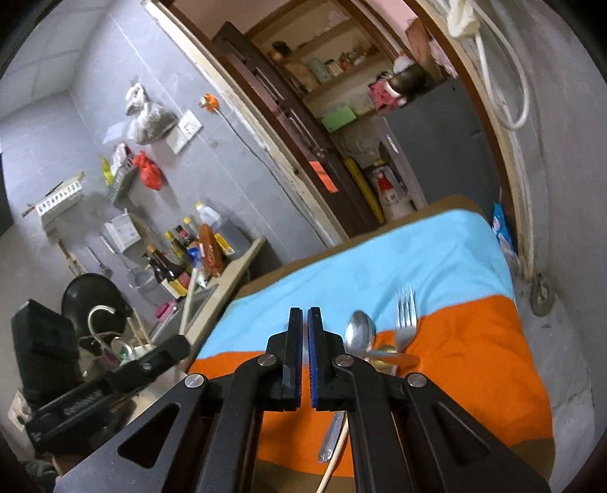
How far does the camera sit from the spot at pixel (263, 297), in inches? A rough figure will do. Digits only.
16

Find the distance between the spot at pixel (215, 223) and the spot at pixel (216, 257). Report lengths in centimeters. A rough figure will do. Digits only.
12

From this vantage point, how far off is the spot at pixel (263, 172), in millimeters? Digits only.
735

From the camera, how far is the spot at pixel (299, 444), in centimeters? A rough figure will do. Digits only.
17

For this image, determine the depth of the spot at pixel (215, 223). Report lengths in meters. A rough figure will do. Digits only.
0.79

